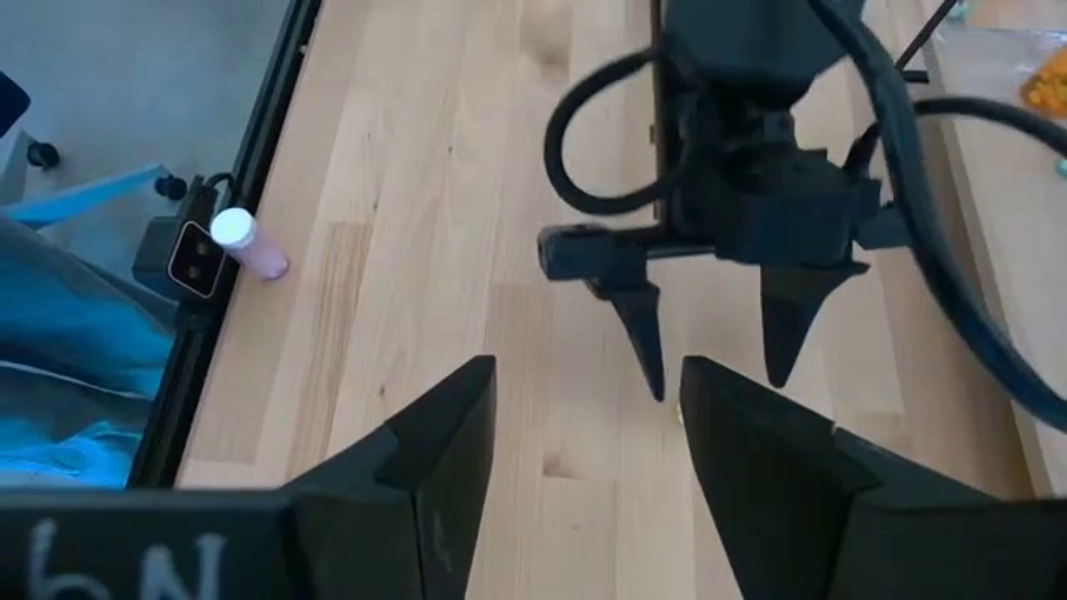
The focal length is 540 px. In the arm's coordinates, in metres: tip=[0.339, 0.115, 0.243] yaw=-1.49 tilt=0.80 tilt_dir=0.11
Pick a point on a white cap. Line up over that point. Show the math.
White cap: at (230, 224)
Spot straight below the gripper: (563, 491)
Offset right in the image ≈ -0.210 m
Offset up in the image ≈ 0.154 m
Image right, in the arm's axes = (cos(yaw), sin(yaw)) = (cos(-1.49), sin(-1.49)) = (0.081, -0.997)
Image up, in the arm's axes = (-sin(yaw), cos(yaw)) = (0.997, 0.081)
Move = offset right * image right + offset up * image up = -0.210 * (0.081, -0.997) + 0.154 * (0.997, 0.081) = (0.137, 0.222) m
New position = tip + move = (0.339, 0.115) + (0.137, 0.222) = (0.476, 0.337) m
Length of the move = sqrt(0.137^2 + 0.222^2) = 0.261 m
Lined up before the move (within 0.02 m)? 0.261 >= 0.02, so no
